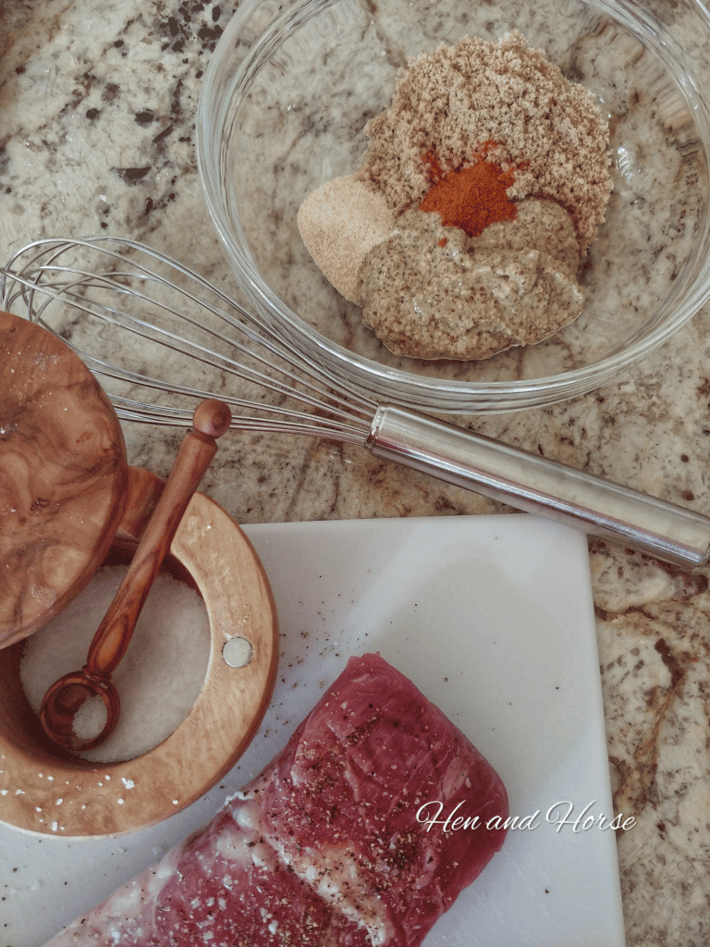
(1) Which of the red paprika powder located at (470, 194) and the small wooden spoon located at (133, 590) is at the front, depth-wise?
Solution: small wooden spoon
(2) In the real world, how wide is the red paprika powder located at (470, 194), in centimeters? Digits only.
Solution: 3.0
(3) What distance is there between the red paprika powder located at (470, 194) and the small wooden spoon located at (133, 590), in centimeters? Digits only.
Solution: 16.1
